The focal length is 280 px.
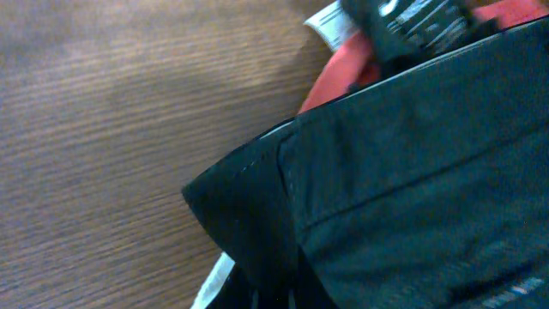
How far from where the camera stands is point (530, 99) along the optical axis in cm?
14.0

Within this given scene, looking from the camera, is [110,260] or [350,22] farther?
[350,22]

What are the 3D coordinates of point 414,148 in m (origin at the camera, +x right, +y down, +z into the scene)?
(0.066, -0.002, 0.129)

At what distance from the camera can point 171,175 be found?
11.6cm

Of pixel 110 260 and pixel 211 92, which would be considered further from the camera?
pixel 211 92

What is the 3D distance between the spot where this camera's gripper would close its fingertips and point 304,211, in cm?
2.9

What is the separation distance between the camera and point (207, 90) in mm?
127

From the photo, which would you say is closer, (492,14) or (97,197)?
(97,197)

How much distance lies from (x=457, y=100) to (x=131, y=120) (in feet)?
0.489

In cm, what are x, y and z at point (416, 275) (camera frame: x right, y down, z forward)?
(6.5, 5.4, 12.4)

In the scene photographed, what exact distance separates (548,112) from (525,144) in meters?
0.022

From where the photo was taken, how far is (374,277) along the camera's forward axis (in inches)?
4.72

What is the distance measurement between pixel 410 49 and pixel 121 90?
128 mm

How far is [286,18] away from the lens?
0.480 feet

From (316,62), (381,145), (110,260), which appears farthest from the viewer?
(316,62)

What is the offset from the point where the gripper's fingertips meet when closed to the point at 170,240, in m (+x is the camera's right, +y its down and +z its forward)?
(-0.040, 0.000, 0.016)

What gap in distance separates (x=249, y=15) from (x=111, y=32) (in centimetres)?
6.4

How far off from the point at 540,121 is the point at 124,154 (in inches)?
7.92

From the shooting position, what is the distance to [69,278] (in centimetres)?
9.9

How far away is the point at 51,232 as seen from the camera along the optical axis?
0.331 ft

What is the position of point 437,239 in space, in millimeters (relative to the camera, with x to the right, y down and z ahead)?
(77, 40, 127)

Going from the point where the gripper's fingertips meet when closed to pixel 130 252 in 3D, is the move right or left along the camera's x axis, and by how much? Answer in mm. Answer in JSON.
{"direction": "left", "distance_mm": 54}

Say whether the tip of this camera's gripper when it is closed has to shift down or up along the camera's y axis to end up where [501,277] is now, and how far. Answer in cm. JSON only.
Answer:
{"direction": "down", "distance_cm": 2.4}

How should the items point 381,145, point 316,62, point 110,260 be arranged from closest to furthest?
1. point 110,260
2. point 381,145
3. point 316,62

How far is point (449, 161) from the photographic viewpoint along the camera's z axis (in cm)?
13.3

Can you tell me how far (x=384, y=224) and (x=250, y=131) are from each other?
0.074 metres

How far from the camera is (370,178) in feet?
0.409
